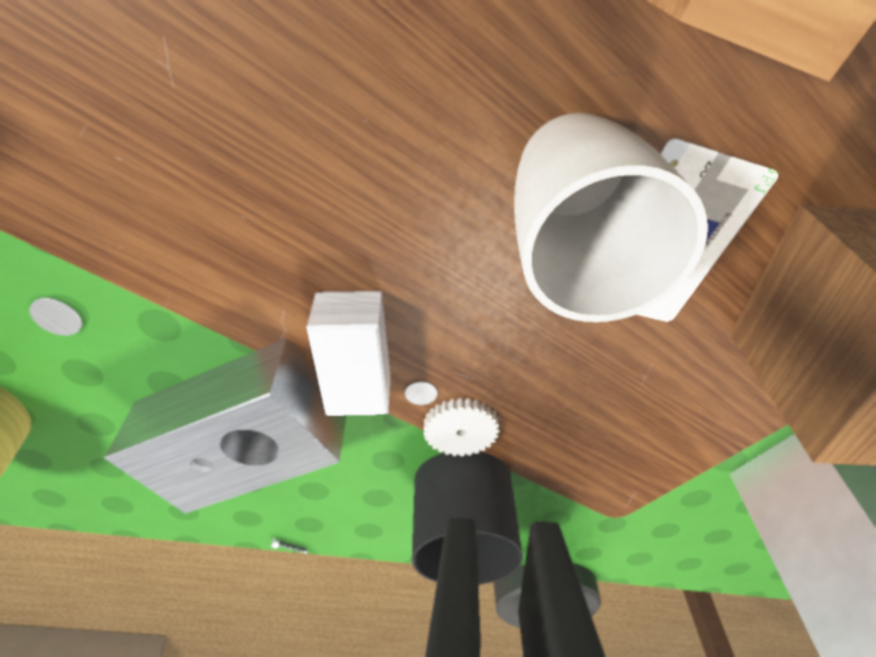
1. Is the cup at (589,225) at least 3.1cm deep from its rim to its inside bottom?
Yes.
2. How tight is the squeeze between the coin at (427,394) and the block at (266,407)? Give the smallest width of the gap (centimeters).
Approximately 3.6cm.
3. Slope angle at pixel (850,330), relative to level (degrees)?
Approximately 90°.
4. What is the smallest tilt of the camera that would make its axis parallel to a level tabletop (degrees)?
Approximately 50°.
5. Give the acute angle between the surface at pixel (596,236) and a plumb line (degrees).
Approximately 9°.
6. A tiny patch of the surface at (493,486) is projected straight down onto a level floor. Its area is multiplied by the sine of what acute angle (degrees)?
Approximately 1°.
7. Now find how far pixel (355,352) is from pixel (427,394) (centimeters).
Approximately 7.3cm.
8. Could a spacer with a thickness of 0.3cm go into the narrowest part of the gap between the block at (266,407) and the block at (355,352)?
Yes.
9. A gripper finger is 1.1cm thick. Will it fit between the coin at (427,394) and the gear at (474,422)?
No.
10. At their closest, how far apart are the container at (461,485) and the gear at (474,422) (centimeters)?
Approximately 0.3cm.
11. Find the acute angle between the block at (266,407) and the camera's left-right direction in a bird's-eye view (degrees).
Approximately 26°.
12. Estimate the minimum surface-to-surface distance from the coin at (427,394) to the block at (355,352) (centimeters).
Approximately 1.2cm.
